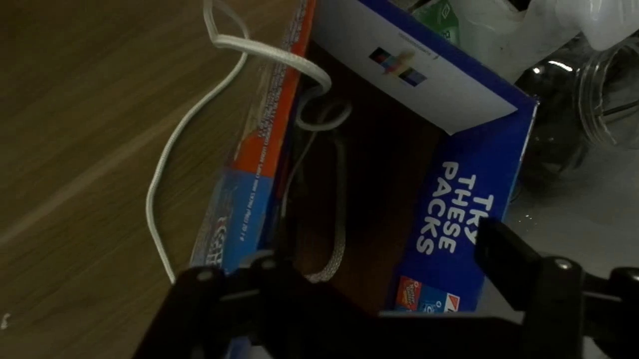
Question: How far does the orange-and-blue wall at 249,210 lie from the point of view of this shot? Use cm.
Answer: 19.6cm or so.

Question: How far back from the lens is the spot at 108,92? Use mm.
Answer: Roughly 365mm.

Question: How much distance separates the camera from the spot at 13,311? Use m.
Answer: Estimated at 0.360m.

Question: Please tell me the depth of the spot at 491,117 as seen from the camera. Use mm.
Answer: The spot at 491,117 sits about 255mm away.

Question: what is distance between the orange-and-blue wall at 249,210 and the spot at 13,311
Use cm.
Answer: I'd say 33.1cm.

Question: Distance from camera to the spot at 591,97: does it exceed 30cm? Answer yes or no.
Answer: Yes.

